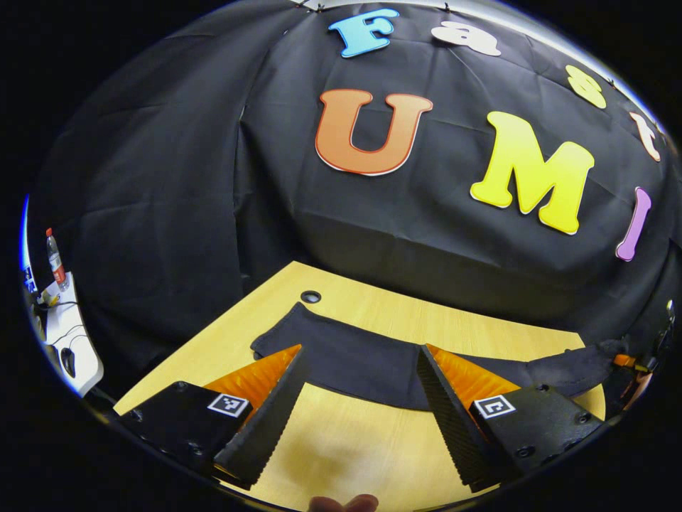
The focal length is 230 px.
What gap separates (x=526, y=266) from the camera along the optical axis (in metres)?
0.480

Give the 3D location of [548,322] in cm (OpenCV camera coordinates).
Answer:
(71.1, 26.5, 51.2)

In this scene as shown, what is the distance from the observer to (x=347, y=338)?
17.35 inches

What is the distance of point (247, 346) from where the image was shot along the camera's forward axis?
1.280 feet

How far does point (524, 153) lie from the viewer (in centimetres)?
38.5

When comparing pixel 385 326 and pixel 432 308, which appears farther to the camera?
pixel 432 308

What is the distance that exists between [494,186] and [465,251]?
0.214 m

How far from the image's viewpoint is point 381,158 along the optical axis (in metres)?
0.544

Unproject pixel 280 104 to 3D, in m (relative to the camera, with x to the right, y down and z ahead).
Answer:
(-0.206, -0.532, 0.543)

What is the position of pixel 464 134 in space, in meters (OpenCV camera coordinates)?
(0.303, -0.359, 0.442)

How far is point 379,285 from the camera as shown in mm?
686

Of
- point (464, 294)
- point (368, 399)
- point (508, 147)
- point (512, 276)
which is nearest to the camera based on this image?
point (368, 399)

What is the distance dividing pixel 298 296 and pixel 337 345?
20.1cm

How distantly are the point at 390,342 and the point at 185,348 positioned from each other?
43.4cm

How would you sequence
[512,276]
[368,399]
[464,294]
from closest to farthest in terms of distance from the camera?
[368,399] < [512,276] < [464,294]

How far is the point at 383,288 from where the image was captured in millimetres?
686

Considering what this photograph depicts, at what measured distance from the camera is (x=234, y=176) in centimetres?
66.3

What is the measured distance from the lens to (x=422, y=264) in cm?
60.1

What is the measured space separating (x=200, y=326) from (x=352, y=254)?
0.710 meters

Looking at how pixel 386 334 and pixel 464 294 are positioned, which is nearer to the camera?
pixel 386 334

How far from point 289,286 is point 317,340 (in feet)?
0.754
